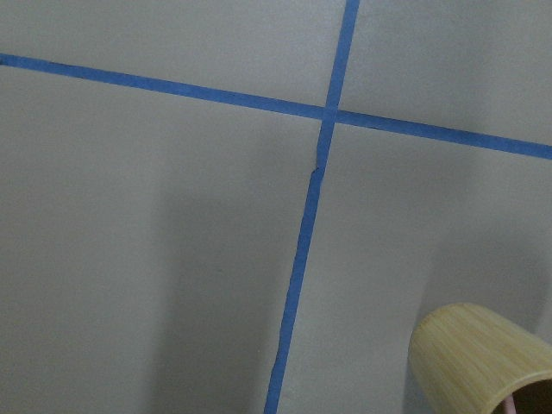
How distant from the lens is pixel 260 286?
1.042 ft

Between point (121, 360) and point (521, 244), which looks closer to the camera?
point (521, 244)

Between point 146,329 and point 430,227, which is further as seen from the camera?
point 146,329

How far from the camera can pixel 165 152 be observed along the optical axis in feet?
1.064

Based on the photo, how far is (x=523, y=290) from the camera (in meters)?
0.297

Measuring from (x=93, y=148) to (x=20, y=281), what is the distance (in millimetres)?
130

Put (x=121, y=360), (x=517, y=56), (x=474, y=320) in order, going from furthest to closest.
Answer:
(x=121, y=360), (x=517, y=56), (x=474, y=320)

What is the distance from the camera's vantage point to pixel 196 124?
12.67 inches

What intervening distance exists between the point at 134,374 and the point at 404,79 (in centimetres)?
31.9

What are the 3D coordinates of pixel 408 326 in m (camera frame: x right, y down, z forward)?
(0.101, 0.093, 0.306)

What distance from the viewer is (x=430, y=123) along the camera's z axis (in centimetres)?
30.3

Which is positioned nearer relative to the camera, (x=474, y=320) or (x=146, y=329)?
(x=474, y=320)

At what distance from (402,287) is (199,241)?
16.3cm

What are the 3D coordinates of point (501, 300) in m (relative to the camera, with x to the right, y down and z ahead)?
(0.168, 0.071, 0.299)

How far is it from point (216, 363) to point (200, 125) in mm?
192

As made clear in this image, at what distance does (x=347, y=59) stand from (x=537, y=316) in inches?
9.47

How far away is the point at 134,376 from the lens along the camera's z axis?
328 millimetres

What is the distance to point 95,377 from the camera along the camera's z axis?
332mm

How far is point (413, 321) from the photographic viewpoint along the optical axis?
30.5 centimetres

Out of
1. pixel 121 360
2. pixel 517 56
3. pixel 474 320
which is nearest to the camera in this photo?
pixel 474 320

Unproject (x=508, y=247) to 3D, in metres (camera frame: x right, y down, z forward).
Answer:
(0.173, 0.031, 0.298)

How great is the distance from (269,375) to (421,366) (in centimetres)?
11.8

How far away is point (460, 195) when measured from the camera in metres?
0.301
